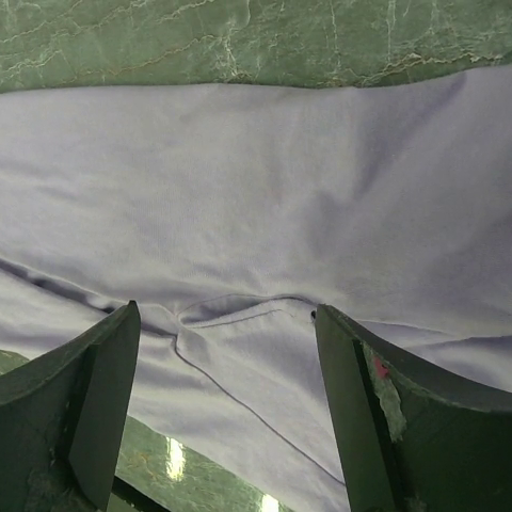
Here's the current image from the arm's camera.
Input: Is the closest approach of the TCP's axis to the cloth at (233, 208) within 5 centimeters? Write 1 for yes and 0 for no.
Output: 1
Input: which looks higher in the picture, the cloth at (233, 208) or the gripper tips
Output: the cloth at (233, 208)
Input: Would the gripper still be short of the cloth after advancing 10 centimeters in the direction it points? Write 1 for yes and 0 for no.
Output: 0
